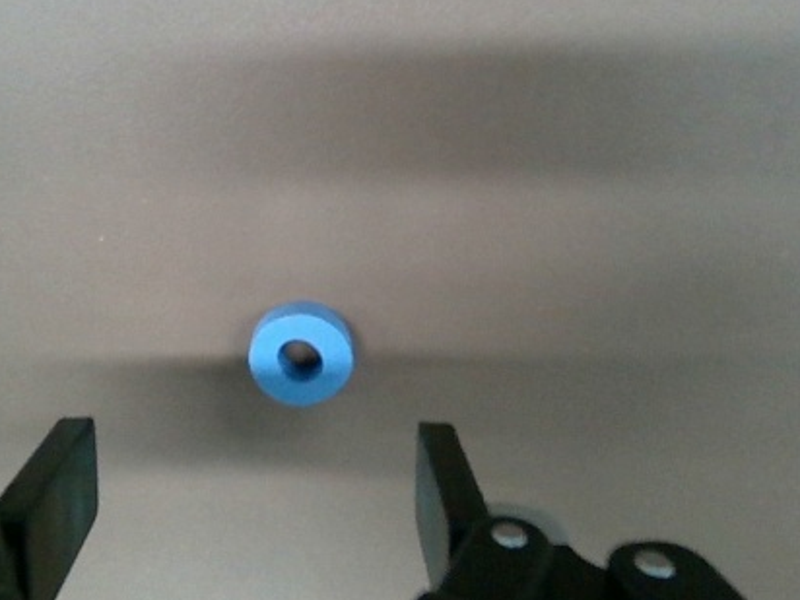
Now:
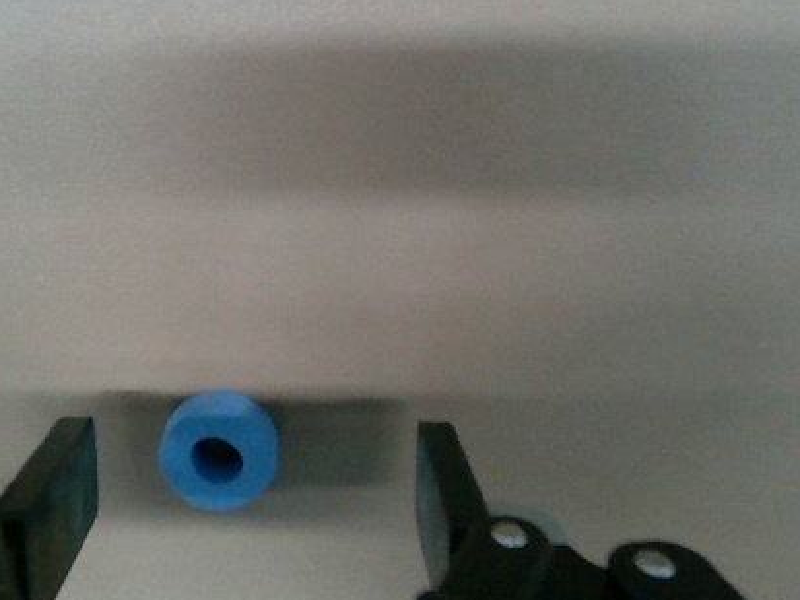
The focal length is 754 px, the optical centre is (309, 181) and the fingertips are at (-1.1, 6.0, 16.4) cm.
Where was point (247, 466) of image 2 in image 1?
[326, 368]
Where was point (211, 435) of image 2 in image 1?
[295, 337]
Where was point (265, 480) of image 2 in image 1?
[337, 386]
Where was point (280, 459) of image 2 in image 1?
[352, 364]
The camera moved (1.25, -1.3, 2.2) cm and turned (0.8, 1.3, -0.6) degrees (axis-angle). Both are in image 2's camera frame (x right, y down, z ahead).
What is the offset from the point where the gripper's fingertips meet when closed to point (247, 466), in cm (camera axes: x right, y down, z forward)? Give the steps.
In image 1: (326, 368)
Lens distortion: small
Without the rotation = (326, 368) rotated by (-0.8, -1.3, 0.6) degrees = (307, 379)
Parallax in y = 379 - 466 = -87 px
Pixels from centre = 379 - 181 = 198 px
Depth = (focal length × move down - pixels from centre × move ahead) / parallax = (754 × (-1.3) - 198 × 2.2) / (-87) = (-980.2 - 435.6) / (-87) = -1415.8 / (-87) = 16.3 cm
Right of the camera = (x - centre x) × depth / focal length = (247 - 309) × 16.3 / 754 = -1.3 cm
Down from the camera = (y - centre y) × depth / focal length = (466 - 181) × 16.3 / 754 = 6.2 cm
From the fingertips = (right, down, depth) - fingertips = (-1.3, 6.2, 16.3) - (-1.1, 6.0, 16.4) = (-0.2, 0.2, -0.1) cm
If I closed now, would that point be between the fingertips? yes
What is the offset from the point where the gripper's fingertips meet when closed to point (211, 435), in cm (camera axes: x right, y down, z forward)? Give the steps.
In image 1: (295, 337)
Lens distortion: small
Without the rotation = (295, 337) rotated by (-0.8, -1.3, 0.6) degrees = (276, 348)
Parallax in y = 348 - 435 = -87 px
Pixels from centre = 348 - 181 = 167 px
Depth = (focal length × move down - pixels from centre × move ahead) / parallax = (754 × (-1.3) - 167 × 2.2) / (-87) = (-980.2 - 367.4) / (-87) = -1347.6 / (-87) = 15.5 cm
Right of the camera = (x - centre x) × depth / focal length = (211 - 309) × 15.5 / 754 = -2.0 cm
Down from the camera = (y - centre y) × depth / focal length = (435 - 181) × 15.5 / 754 = 5.2 cm
From the fingertips = (right, down, depth) - fingertips = (-2.0, 5.2, 15.5) - (-1.1, 6.0, 16.4) = (-0.9, -0.8, -0.9) cm
If I closed now, would that point be between the fingertips? yes
